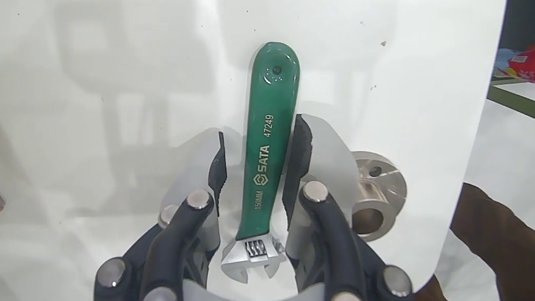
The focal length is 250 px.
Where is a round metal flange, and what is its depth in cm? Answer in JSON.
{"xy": [382, 186], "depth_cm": 12.5}
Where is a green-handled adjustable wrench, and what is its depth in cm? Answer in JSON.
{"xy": [276, 70], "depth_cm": 10.6}
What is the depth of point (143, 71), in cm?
11.5
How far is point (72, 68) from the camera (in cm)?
11.5
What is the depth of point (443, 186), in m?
0.136
